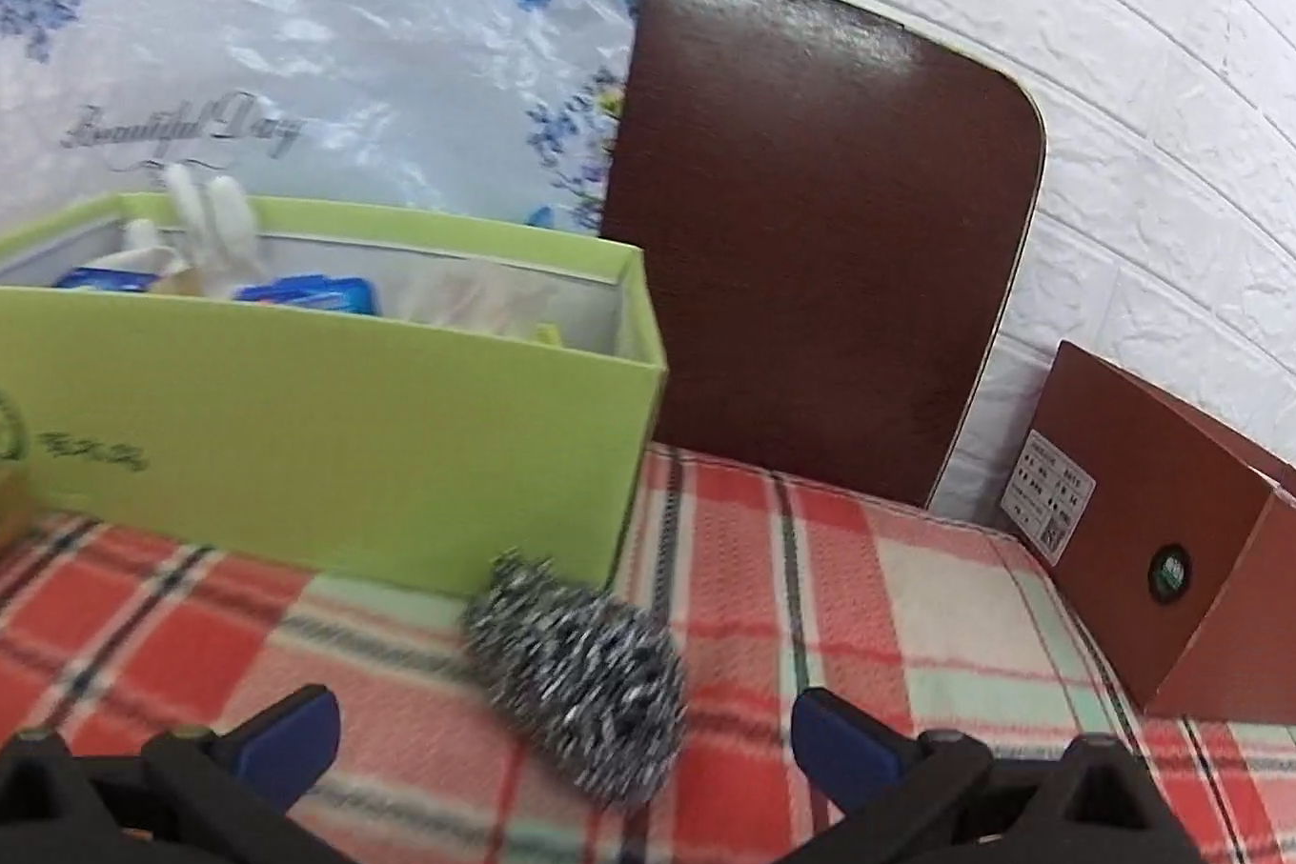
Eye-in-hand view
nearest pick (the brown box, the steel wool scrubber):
The steel wool scrubber.
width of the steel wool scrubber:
43 mm.
